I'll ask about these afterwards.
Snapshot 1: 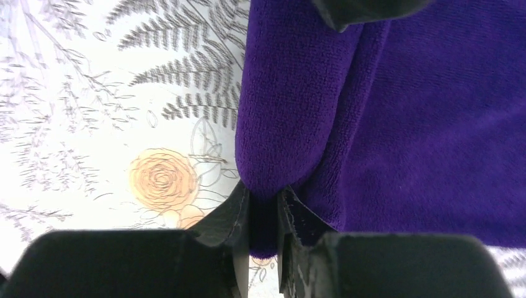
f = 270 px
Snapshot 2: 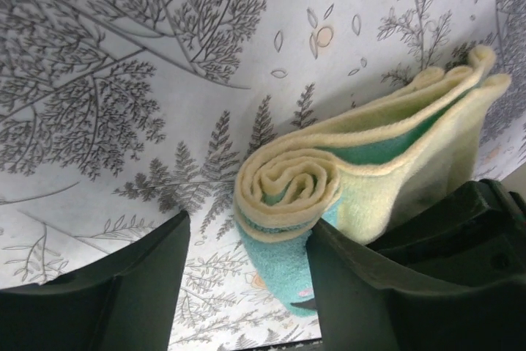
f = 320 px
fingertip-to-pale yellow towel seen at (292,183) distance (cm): 3.3
